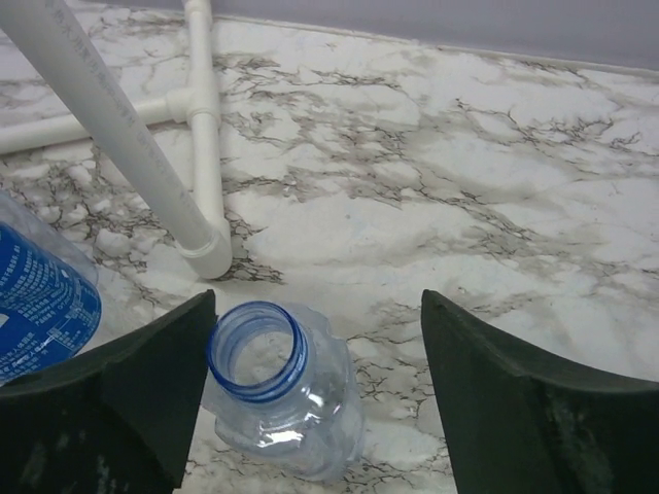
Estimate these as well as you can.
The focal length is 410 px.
What lateral offset separates the blue label from the gripper's fingertips?
A. left by 5.0 inches
B. right by 5.0 inches
A
The white pipe located at x=44, y=30: left or right of the hand?
A. left
B. right
A
What distance separates the white pipe located at x=44, y=30 from the camera?
A. 6.0 inches
B. 8.8 inches
A
